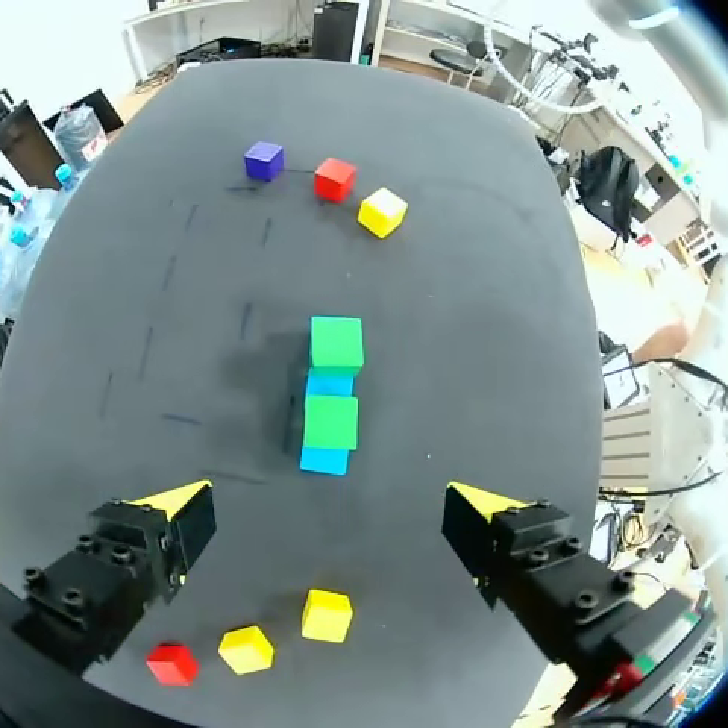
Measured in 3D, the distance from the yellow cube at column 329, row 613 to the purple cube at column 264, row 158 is 39.2 cm.
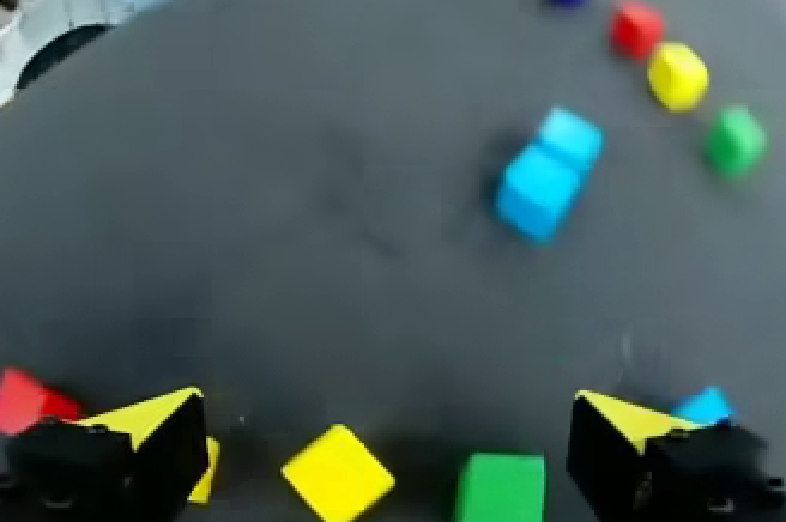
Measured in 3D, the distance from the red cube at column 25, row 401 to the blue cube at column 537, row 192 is 26.9 cm.
